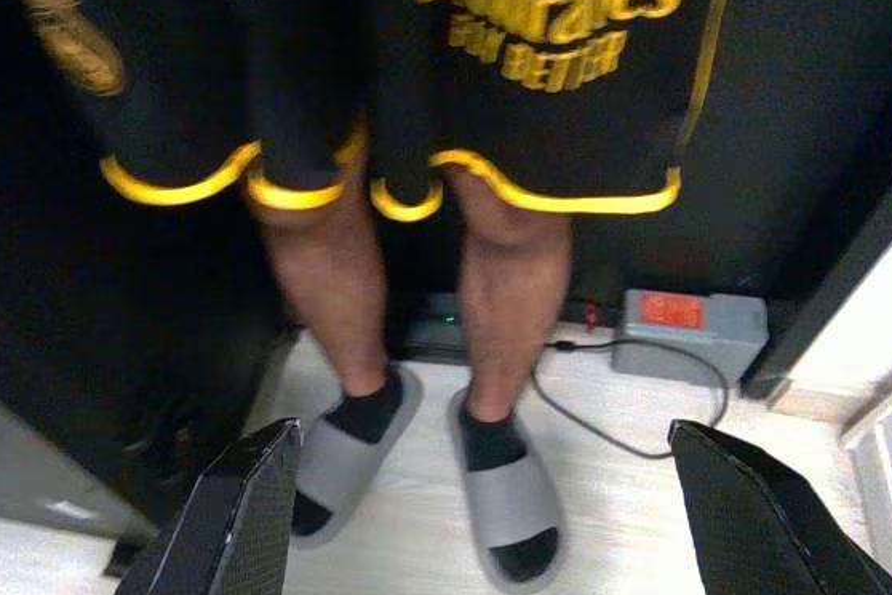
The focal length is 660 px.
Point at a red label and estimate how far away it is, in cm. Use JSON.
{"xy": [672, 309], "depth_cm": 80.9}
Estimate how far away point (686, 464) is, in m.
0.109
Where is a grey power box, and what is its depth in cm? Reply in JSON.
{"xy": [721, 328], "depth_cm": 79.4}
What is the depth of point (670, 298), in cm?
81.5
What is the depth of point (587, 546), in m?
0.772
